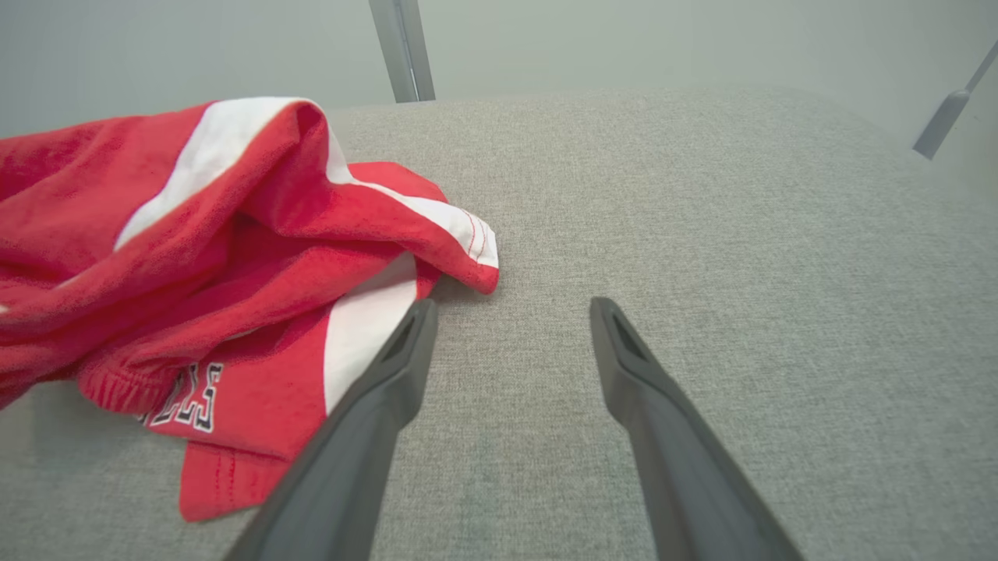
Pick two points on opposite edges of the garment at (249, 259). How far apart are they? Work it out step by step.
Real size ≈ 14.6 cm
Edge pixels: (249, 98), (249, 505)
Size in the image = 505 - 98 = 407 px
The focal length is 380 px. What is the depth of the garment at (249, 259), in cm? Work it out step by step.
Depth = focal length * real size / size in the image = 380 * 14.6 / 407 = 13.6 cm
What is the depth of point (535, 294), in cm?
18.4
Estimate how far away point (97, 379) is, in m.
0.128
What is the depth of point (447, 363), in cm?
16.3
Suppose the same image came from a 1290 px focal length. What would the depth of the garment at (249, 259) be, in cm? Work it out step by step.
Depth = focal length * real size / size in the image = 1290 * 14.6 / 407 = 46.3 cm
